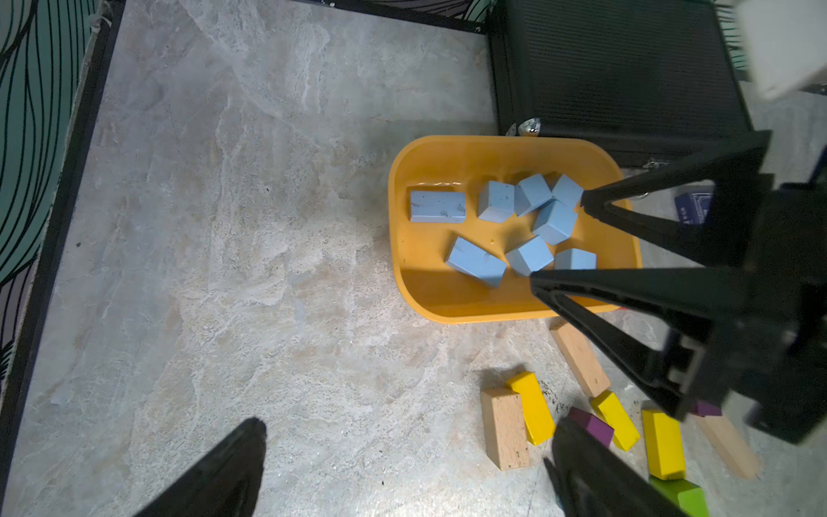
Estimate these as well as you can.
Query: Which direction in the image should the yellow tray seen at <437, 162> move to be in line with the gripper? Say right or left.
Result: left
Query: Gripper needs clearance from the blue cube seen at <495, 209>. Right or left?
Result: left
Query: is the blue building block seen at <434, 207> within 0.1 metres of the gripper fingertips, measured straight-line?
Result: no
